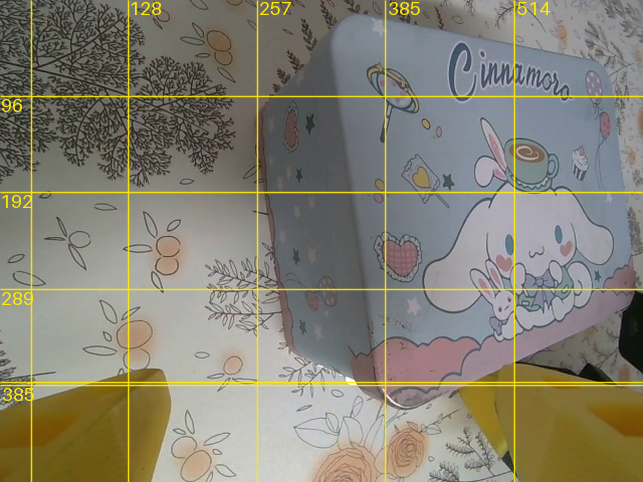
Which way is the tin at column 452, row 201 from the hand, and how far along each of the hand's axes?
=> right 0.043 m, up 0.024 m, forward 0.062 m
